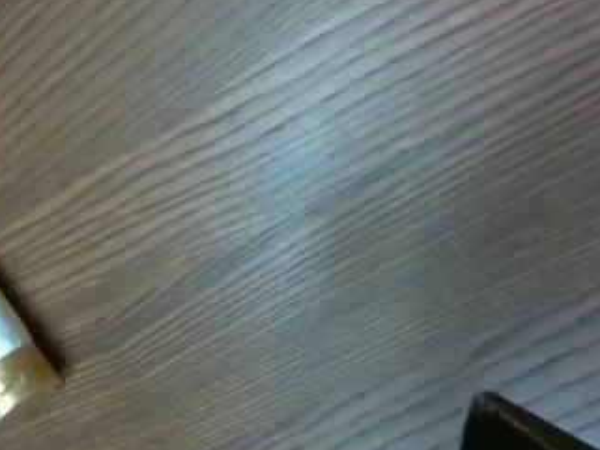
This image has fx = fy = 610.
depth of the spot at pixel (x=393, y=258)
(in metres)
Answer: 0.302m
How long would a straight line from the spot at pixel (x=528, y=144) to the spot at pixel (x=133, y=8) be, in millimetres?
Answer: 201mm
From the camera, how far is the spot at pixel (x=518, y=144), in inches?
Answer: 11.3in
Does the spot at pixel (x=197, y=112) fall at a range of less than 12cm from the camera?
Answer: no
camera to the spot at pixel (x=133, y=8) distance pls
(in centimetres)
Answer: 30.4cm
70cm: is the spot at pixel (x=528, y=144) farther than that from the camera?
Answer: no
